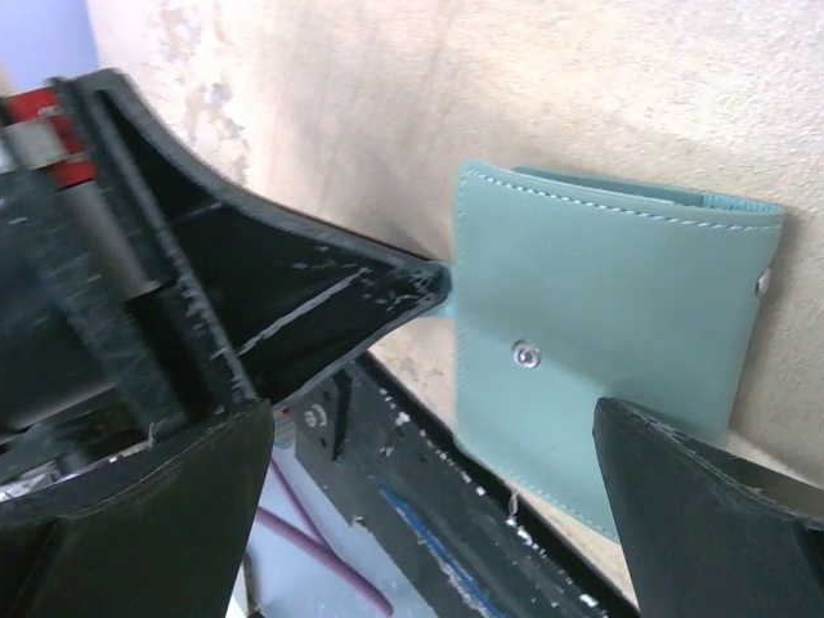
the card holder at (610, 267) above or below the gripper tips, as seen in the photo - above
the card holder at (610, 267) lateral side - right
